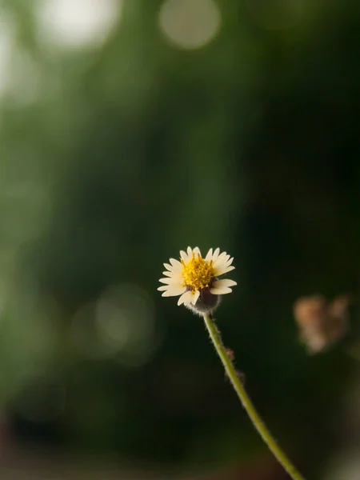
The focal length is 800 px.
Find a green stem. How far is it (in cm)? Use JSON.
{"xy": [247, 400], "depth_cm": 12.8}
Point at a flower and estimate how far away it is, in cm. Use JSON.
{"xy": [198, 278], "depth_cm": 14.3}
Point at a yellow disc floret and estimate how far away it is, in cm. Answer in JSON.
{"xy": [197, 272], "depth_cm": 14.5}
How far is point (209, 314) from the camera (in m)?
0.14
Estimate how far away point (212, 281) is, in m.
0.14
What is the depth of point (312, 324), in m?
0.18
